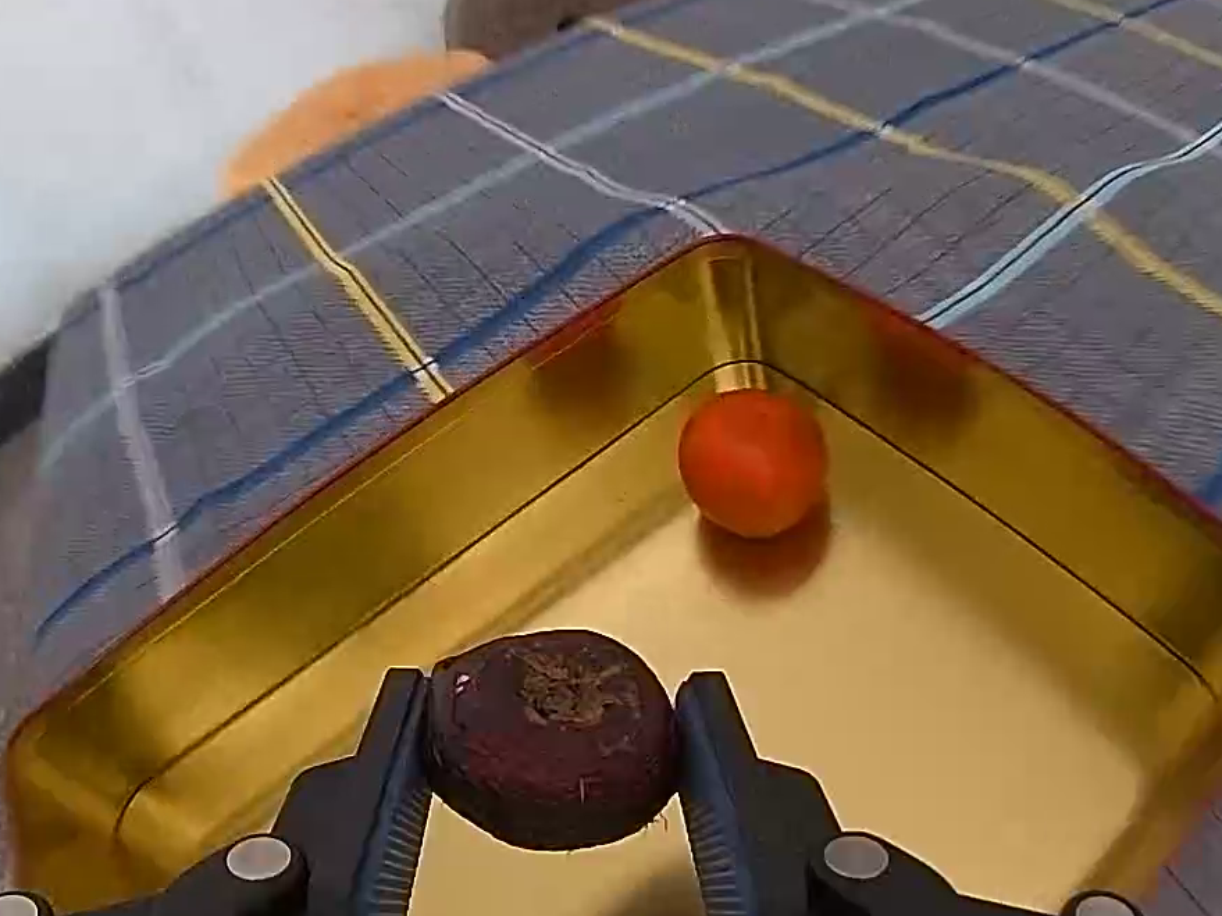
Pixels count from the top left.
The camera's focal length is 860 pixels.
Would the left-right distance between the orange fruit at pixel (754, 451) and the dark brown round fruit at pixel (554, 745) start shrinking if the orange fruit at pixel (754, 451) rolled toward the right of the picture?
[1] no [2] yes
Answer:
1
If a scanner moves across this frame left to right, which of the dark brown round fruit at pixel (554, 745) or the orange fruit at pixel (754, 451) gets scanned earlier?
[1] the dark brown round fruit [2] the orange fruit
Answer:
1
After exchanging the positions of the dark brown round fruit at pixel (554, 745) and the orange fruit at pixel (754, 451), would the camera see the orange fruit at pixel (754, 451) as the nearer of the two?
[1] yes [2] no
Answer:
1
